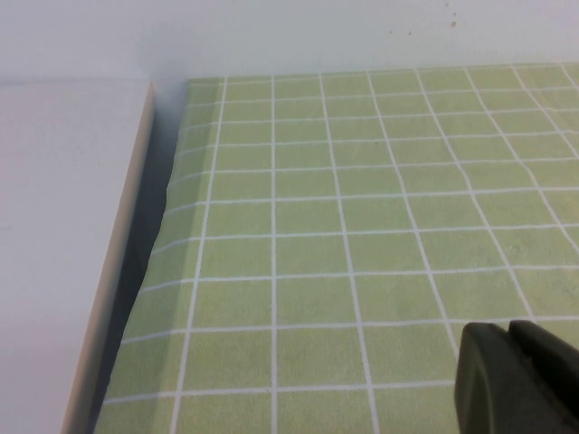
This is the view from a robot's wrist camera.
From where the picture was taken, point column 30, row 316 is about 33 cm away.
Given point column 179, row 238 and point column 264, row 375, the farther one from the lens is point column 179, row 238.
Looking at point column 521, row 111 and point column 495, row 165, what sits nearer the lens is point column 495, row 165.
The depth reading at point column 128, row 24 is 55 cm.
